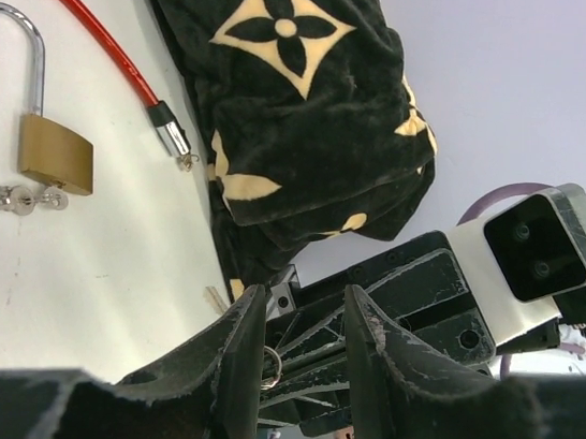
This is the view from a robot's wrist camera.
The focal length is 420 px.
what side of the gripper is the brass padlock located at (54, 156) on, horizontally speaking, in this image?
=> left
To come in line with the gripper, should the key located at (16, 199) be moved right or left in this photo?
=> right
